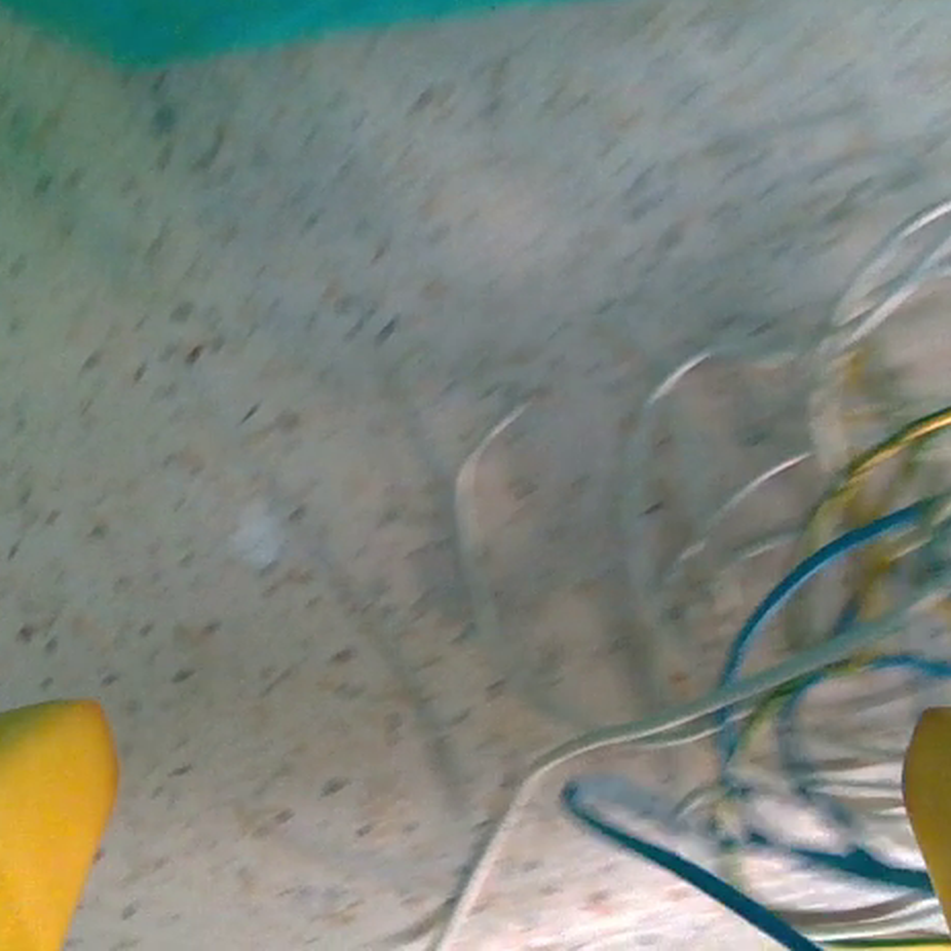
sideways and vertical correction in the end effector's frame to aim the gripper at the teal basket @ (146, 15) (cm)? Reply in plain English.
Aligning the claw with the teal basket @ (146, 15) in gripper coordinates takes 5.9 cm left and 7.8 cm up.
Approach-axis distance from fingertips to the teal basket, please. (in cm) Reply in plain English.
The along-axis distance from the fingertips to the teal basket works out to 7.8 cm.
